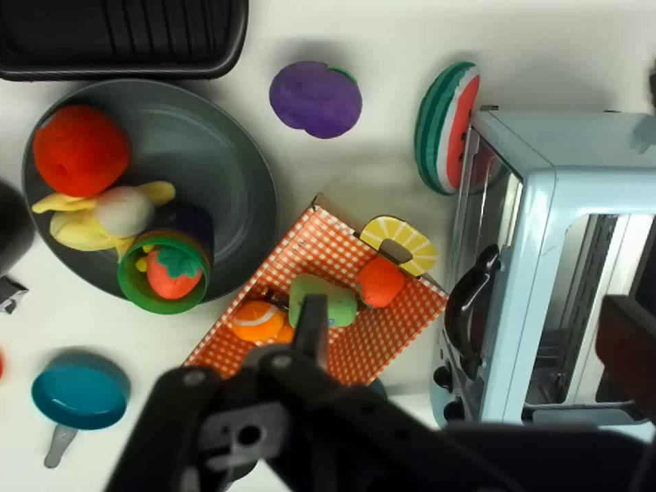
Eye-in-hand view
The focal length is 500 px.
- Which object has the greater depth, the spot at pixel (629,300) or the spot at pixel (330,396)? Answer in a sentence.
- Comparing the spot at pixel (629,300) with the spot at pixel (330,396), the object at greater depth is the spot at pixel (629,300).
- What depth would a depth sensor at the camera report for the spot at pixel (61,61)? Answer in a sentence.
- The range from the camera to the spot at pixel (61,61) is 19.1 inches.
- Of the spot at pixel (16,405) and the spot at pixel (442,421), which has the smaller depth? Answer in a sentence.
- For the spot at pixel (16,405) versus the spot at pixel (442,421), closer to the camera is the spot at pixel (442,421).
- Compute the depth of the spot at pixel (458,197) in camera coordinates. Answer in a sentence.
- The camera is separated from the spot at pixel (458,197) by 20.8 inches.
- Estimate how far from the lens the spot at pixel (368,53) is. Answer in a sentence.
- The spot at pixel (368,53) lies at roughly 19.1 inches from the camera.
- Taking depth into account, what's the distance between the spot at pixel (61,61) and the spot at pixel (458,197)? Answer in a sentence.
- The distance from the spot at pixel (61,61) to the spot at pixel (458,197) is 16.0 inches.
